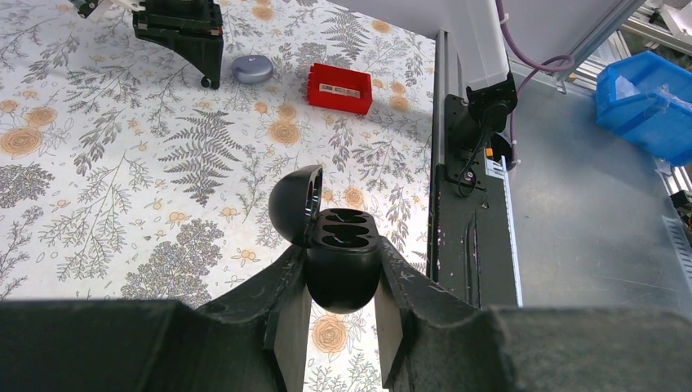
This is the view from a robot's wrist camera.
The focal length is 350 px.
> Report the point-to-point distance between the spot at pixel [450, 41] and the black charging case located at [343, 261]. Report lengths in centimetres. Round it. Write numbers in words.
seventy-nine centimetres
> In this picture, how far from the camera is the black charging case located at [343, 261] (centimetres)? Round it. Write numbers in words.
ten centimetres
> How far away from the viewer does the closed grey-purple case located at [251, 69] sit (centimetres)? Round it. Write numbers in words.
fifty-three centimetres
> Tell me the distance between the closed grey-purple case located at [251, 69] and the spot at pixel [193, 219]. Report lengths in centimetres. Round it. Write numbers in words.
twenty-five centimetres
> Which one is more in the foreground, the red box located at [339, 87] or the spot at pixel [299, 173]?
the spot at pixel [299, 173]
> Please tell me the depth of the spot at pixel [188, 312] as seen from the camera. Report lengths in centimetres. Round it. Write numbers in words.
four centimetres
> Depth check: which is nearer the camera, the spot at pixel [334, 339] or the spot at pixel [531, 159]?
the spot at pixel [334, 339]
